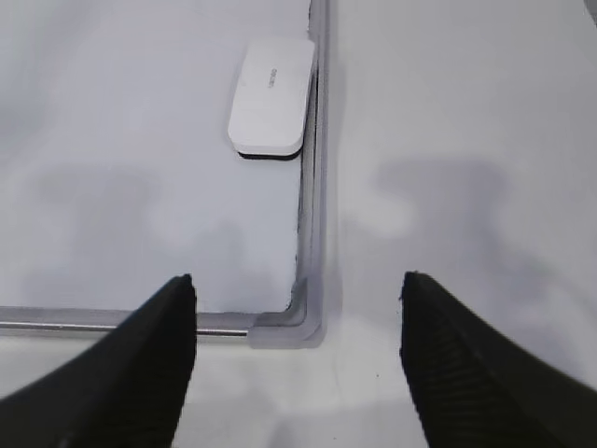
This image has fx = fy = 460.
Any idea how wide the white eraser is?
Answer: 6.2 centimetres
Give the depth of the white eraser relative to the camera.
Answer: 37.2 centimetres
